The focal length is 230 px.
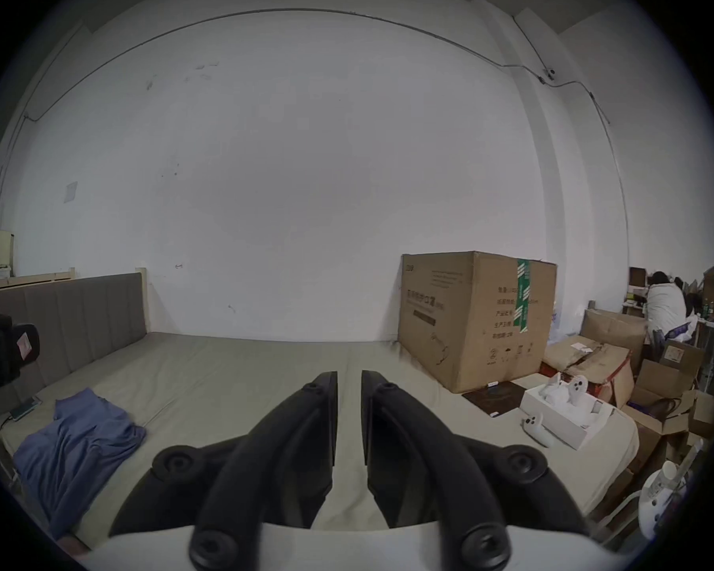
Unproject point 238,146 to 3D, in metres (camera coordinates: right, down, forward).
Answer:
(-0.649, -0.770, 0.970)

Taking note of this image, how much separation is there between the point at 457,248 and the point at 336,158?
881mm

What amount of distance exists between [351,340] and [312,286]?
371 millimetres

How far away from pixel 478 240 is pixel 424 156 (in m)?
0.626

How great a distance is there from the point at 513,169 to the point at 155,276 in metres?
2.519

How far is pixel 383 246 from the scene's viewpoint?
1.196 meters

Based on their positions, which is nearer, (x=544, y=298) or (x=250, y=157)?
(x=544, y=298)

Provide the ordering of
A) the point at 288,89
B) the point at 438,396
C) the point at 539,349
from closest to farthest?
the point at 438,396 → the point at 539,349 → the point at 288,89

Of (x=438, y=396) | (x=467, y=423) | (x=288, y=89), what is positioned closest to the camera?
(x=467, y=423)

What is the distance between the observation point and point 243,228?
3.400ft

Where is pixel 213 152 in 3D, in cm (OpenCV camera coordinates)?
(-79.5, -74.8, 94.1)

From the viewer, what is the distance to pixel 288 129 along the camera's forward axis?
40.02 inches

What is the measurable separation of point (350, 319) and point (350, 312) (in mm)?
41

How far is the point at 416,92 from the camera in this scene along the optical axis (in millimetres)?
1107

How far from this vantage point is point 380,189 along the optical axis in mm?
1155

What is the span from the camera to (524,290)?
0.690 meters

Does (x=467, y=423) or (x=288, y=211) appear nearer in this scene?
(x=467, y=423)

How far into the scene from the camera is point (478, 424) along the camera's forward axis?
0.497 meters

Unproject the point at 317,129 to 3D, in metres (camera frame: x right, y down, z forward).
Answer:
(-0.213, -0.869, 1.048)

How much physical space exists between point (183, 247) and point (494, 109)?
7.780 ft

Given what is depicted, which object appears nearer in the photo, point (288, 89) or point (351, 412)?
point (351, 412)

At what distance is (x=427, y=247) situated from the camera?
1.240 metres

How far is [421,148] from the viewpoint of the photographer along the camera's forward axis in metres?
1.164
